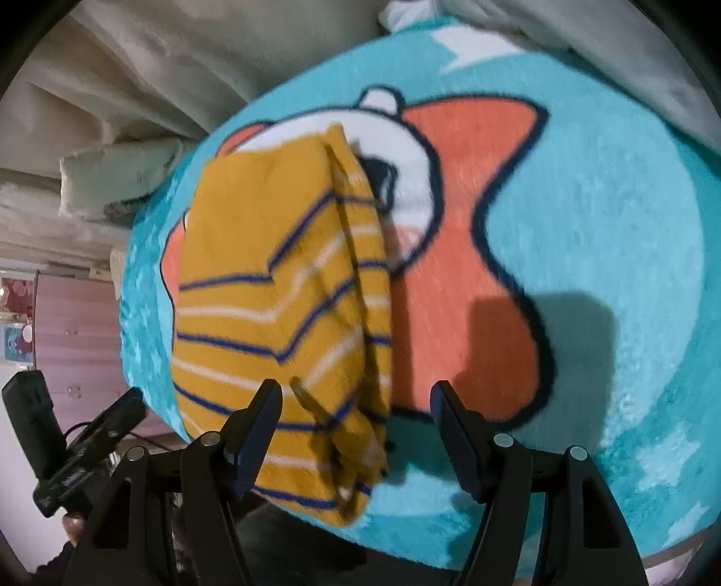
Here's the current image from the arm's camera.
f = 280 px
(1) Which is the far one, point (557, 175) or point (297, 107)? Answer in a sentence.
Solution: Of point (557, 175) and point (297, 107), the more distant from the viewpoint is point (297, 107).
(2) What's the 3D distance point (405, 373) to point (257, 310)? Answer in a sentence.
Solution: The segment joining point (405, 373) and point (257, 310) has a length of 4 inches.
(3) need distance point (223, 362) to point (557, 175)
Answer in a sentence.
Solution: distance from point (223, 362) to point (557, 175) is roughly 10 inches
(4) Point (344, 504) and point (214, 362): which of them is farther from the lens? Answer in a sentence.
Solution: When point (344, 504) and point (214, 362) are compared by camera distance, the farther is point (214, 362).
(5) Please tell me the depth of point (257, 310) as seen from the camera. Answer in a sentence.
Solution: The distance between the lens and point (257, 310) is 6 inches.
